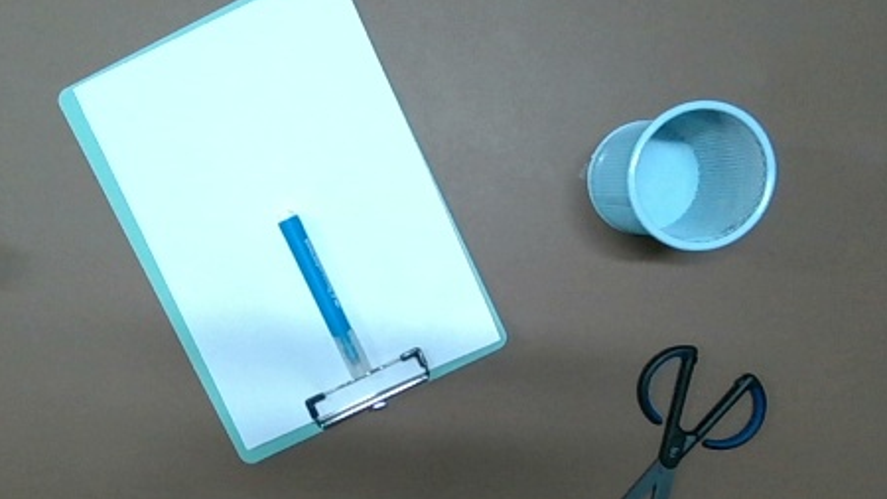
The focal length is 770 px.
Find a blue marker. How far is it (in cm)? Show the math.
Pixel: (304, 251)
Edge pixels: (287, 219), (363, 375)
Apparent size = √((363 − 287)² + (375 − 219)²) = 174 px
Actual size ≈ 12.8 cm
Depth = focal length × actual size / apparent size = 770 × 12.8 / 174 = 56.6 cm
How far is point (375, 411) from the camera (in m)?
0.578
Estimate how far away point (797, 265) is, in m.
0.560
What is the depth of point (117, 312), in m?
0.573
